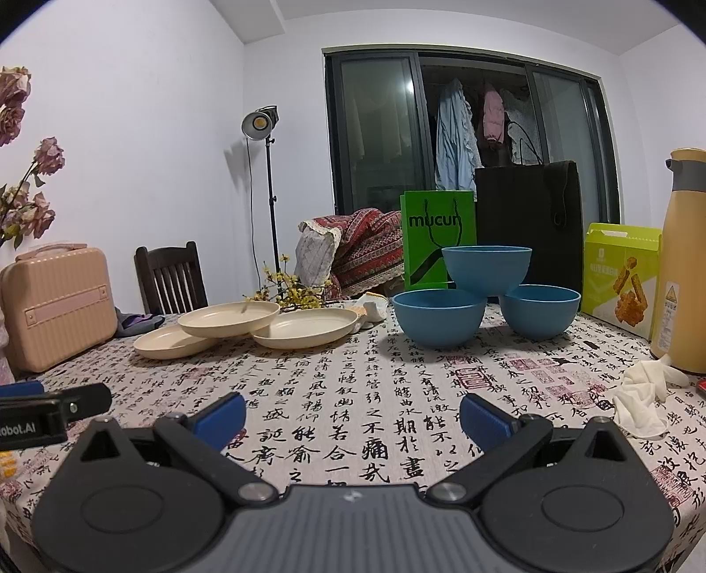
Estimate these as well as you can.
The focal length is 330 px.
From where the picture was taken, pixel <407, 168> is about 2.133 m away.
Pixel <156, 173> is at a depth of 1.083 m.
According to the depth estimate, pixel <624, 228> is 0.452 m from the camera.
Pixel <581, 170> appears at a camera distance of 2.001 m.
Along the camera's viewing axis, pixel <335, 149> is 2.068 m out.
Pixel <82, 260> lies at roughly 0.563 m from the camera.
